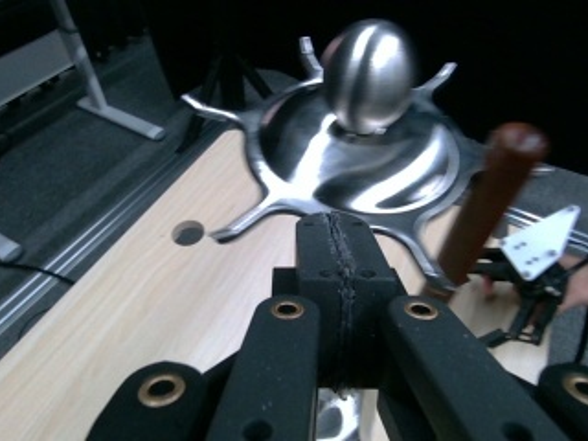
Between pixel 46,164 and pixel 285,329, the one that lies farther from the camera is pixel 46,164.
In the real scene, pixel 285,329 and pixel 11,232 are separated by 1.70 metres, point to point.
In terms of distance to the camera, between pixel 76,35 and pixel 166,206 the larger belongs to pixel 76,35.
